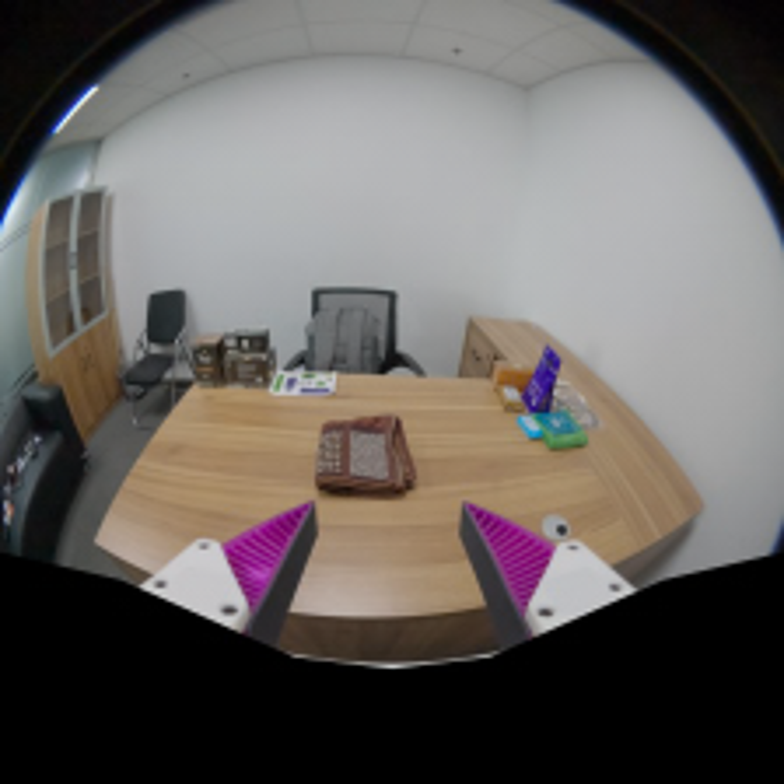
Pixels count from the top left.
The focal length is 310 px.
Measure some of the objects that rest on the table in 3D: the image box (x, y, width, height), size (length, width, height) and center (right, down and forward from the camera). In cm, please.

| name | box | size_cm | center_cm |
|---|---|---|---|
| brown folded cloth | [315, 416, 101, 78] | [19.3, 16.5, 5.6] | [-5.5, 13.3, 61.3] |

